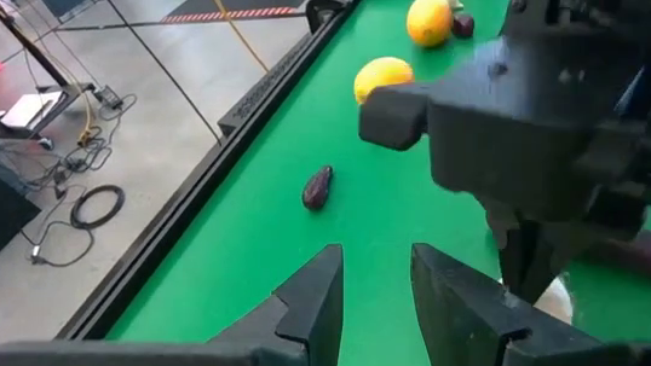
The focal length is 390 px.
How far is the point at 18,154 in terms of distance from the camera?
256.2 cm

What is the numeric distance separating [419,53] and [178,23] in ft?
11.651

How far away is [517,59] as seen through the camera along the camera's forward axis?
12.3 centimetres

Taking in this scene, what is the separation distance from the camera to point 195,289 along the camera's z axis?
367 millimetres

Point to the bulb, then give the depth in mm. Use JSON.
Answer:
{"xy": [556, 303], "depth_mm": 210}

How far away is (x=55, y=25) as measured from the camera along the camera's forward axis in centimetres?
415.6

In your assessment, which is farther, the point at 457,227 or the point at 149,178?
the point at 149,178

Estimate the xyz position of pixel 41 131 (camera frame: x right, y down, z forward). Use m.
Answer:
(-1.916, -0.350, 2.722)

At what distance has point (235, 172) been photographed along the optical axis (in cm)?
47.1

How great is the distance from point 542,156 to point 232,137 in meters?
0.429

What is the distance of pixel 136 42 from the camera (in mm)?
3479

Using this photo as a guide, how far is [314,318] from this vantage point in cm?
6.4

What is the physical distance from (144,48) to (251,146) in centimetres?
333.3

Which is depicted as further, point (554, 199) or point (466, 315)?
point (554, 199)

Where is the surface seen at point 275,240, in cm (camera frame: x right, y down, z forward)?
(-4.8, 5.6, 37.9)

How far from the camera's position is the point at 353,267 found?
33.3 cm

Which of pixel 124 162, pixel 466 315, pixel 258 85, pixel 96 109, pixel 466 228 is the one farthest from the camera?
pixel 96 109

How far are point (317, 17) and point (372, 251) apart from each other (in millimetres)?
498
